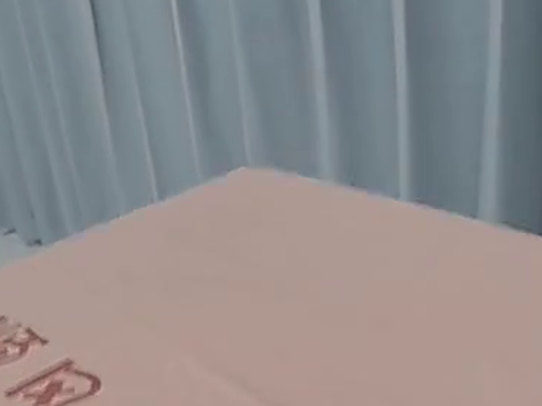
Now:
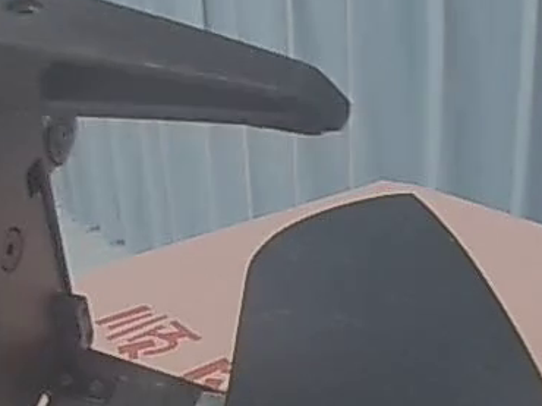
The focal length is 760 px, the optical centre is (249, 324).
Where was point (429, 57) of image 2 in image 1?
[308, 36]
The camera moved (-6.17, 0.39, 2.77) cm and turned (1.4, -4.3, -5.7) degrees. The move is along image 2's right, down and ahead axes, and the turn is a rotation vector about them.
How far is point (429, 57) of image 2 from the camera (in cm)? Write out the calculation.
Same point in image 1: (308, 36)
Lens distortion: too large to triangulate
Estimated depth: about 120.9 cm
